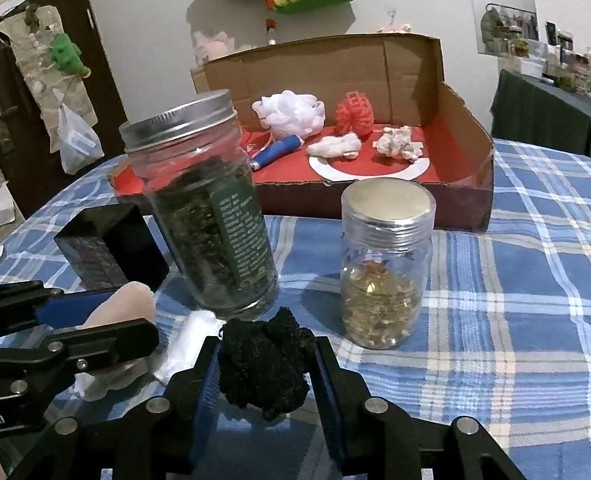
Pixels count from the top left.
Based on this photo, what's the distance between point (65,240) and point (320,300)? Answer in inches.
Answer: 7in
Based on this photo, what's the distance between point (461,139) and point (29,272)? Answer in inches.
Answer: 20in
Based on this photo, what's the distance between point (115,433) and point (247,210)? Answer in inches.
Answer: 5in
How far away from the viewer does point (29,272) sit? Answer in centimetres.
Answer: 27cm
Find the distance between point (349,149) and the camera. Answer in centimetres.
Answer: 33cm
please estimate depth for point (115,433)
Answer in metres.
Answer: 0.06m
